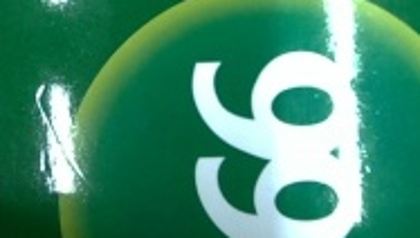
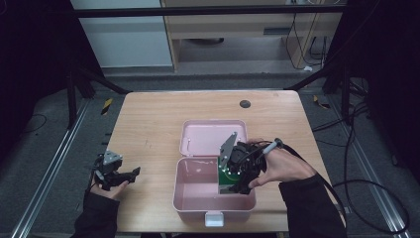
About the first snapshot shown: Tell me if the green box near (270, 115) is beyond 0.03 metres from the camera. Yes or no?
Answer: yes
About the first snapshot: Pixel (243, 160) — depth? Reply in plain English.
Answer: It's about 0.066 metres away.
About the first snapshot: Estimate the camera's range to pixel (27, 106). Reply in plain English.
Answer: I'd estimate 0.068 metres.
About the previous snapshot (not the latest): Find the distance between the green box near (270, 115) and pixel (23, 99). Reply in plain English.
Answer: Around 0.034 metres.
